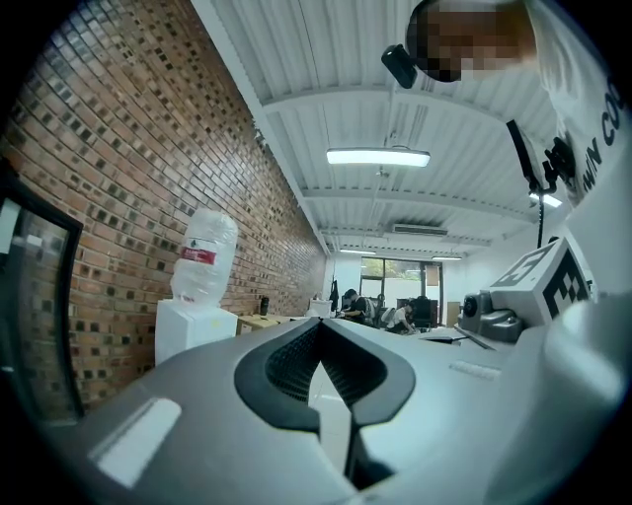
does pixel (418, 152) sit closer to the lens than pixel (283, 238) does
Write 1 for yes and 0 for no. 1
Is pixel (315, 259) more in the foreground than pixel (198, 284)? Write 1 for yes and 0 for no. 0
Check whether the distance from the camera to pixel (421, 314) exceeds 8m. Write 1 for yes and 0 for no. 0
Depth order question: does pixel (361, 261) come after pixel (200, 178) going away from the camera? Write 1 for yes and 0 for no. 1
